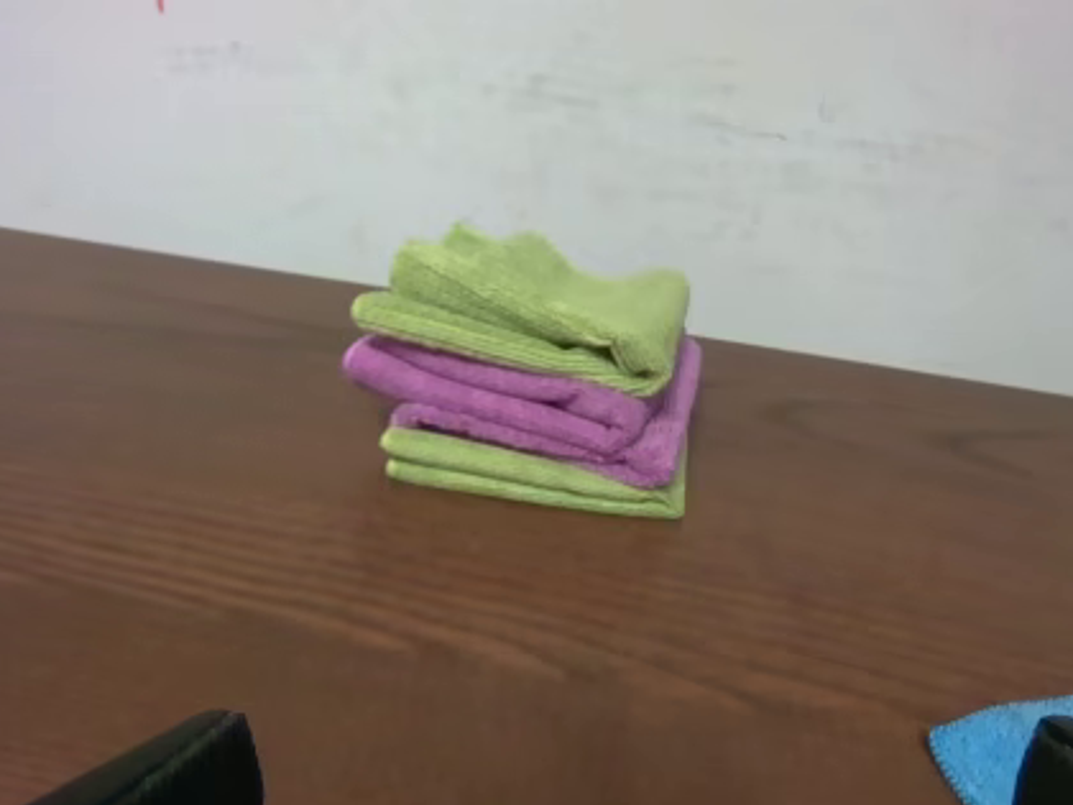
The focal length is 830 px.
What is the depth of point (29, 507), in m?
0.37
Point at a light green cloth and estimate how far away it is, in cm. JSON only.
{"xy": [489, 302], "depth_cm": 38.9}
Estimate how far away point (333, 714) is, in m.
0.30
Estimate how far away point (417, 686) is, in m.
0.31
